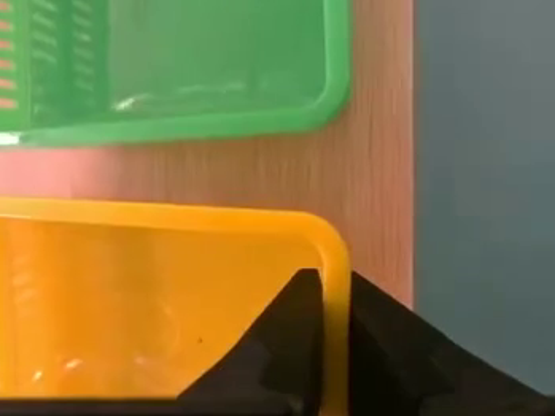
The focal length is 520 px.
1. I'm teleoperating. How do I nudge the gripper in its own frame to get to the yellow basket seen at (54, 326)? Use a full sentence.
Using the gripper's own axes, the move from the fingertips to the yellow basket seen at (54, 326) is 3.9 in left, 2.3 in down and 3.0 in forward.
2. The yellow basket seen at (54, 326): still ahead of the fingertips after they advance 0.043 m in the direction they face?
yes
